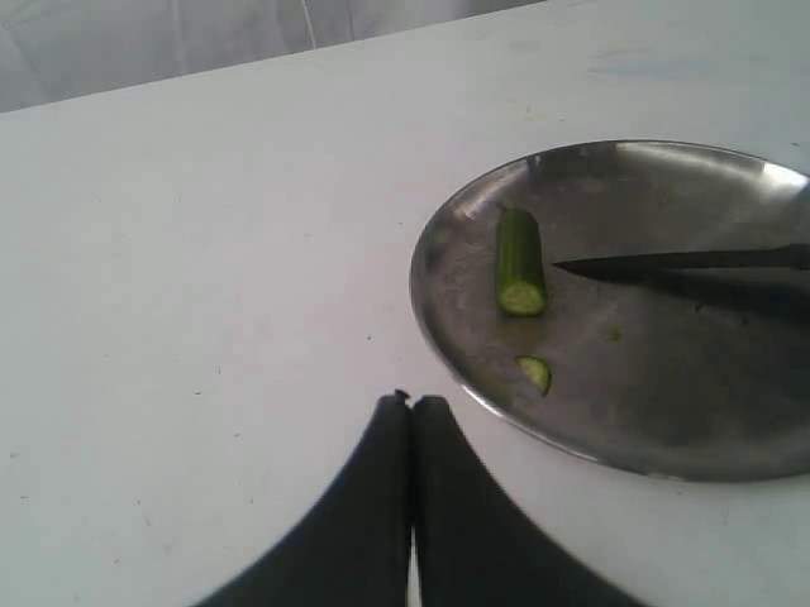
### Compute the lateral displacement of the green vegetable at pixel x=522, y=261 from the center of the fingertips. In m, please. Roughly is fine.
0.06 m right

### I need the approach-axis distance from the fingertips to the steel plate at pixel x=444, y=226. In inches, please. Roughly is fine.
11 in

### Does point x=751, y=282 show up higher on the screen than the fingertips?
Yes

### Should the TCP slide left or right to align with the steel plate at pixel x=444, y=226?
Right

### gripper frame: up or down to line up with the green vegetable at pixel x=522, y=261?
Down

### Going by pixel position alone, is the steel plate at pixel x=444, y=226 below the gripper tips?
No

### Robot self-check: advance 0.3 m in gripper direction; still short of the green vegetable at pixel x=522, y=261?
No

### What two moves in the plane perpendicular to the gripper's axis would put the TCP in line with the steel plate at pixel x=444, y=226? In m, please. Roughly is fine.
0.02 m right; 0.04 m down

